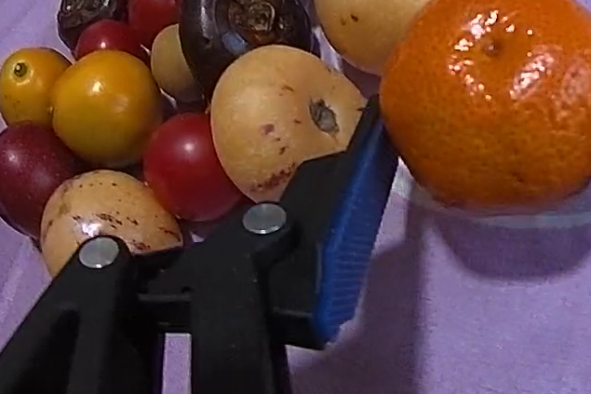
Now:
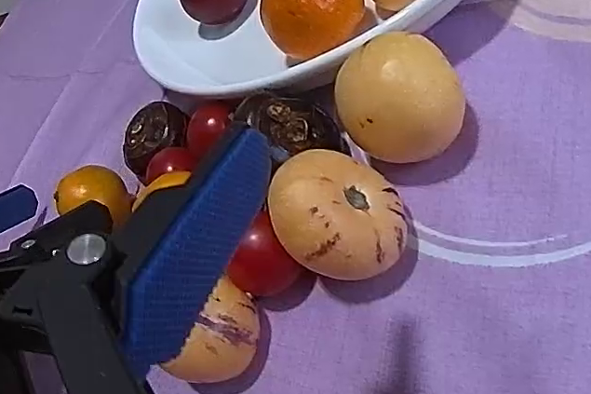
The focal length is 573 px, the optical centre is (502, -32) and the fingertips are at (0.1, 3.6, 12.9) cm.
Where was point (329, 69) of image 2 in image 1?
out of view
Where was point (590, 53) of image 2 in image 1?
out of view
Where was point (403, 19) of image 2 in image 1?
out of view
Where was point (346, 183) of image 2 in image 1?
[313, 95]
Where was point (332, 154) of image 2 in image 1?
[299, 53]
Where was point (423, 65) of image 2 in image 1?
out of view
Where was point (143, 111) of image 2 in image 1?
out of view
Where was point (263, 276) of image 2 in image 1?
[194, 196]
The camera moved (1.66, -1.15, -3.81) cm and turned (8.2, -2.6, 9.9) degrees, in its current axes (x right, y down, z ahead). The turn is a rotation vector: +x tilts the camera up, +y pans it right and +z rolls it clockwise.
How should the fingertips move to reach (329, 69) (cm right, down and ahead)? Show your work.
Match in image 1: out of view, so can't triangulate
Estimated depth ≈ 21.0 cm
Right of the camera ≈ -6.6 cm
Down from the camera ≈ 3.9 cm
From the fingertips = (right, down, depth) − fingertips = (-6.6, 3.9, 21.0) − (0.1, 3.6, 12.9) = (-6.7, 0.3, 8.1) cm
If I closed now, would that point be between the fingertips? no
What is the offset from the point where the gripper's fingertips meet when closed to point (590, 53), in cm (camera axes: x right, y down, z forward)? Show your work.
Match in image 1: out of view, so can't triangulate
Estimated depth ≈ 22.1 cm
Right of the camera = (x − centre x) × depth / focal length = (590 − 502) × 22.1 / 573 = 3.4 cm
Down from the camera = (y − centre y) × depth / focal length = (53 − (-32)) × 22.1 / 573 = 3.3 cm
From the fingertips = (right, down, depth) − fingertips = (3.4, 3.3, 22.1) − (0.1, 3.6, 12.9) = (3.3, -0.3, 9.2) cm
If I closed now, would that point be between the fingertips? no
